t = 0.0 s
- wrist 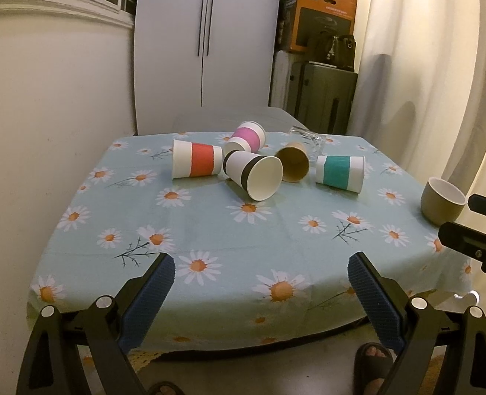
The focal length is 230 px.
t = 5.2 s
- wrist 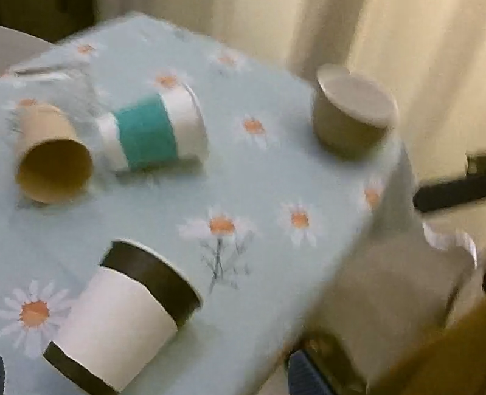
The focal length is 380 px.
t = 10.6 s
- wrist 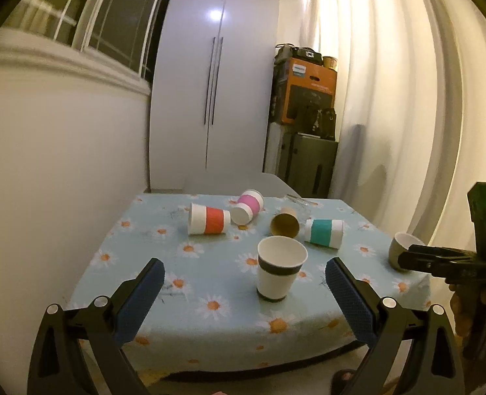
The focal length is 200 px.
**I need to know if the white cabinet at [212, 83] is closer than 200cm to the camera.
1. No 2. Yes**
2. Yes

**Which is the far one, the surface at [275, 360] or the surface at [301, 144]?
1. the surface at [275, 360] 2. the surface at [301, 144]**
2. the surface at [301, 144]

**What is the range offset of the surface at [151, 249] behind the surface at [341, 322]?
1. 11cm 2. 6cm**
1. 11cm

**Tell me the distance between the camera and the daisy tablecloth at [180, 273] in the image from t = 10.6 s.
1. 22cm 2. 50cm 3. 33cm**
3. 33cm

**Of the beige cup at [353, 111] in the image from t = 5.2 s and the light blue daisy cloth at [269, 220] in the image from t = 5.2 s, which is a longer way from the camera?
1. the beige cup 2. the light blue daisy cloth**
1. the beige cup

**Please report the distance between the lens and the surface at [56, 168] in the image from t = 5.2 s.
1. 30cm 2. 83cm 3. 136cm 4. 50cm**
1. 30cm

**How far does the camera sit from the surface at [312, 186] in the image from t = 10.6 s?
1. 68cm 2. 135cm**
2. 135cm

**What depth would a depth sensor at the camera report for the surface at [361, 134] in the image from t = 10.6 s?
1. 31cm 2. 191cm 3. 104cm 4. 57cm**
3. 104cm

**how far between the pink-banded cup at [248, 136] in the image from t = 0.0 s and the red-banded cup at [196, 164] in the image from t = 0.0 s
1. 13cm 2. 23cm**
1. 13cm

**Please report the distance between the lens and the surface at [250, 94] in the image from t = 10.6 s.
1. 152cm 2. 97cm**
1. 152cm

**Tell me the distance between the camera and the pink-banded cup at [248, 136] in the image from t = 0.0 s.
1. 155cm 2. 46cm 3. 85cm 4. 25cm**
2. 46cm

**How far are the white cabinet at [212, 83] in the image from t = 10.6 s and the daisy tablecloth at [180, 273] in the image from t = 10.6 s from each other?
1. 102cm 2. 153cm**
2. 153cm

